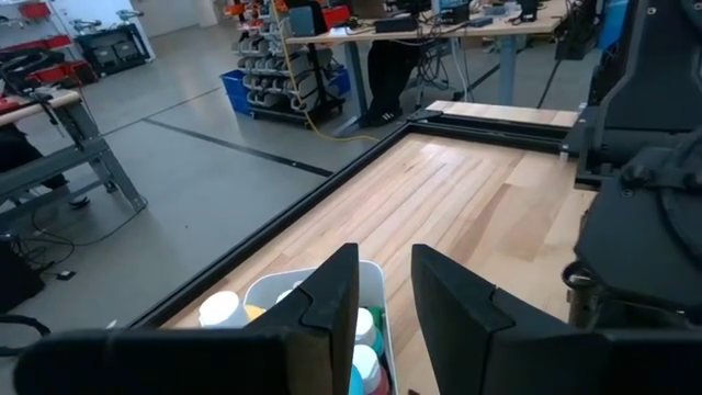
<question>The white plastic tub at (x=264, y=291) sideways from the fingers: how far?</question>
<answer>My estimate is 0.103 m to the left.</answer>
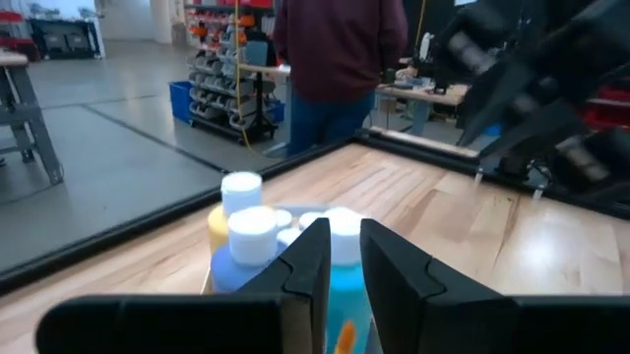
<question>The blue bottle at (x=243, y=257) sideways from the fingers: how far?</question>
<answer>My estimate is 0.050 m to the left.</answer>
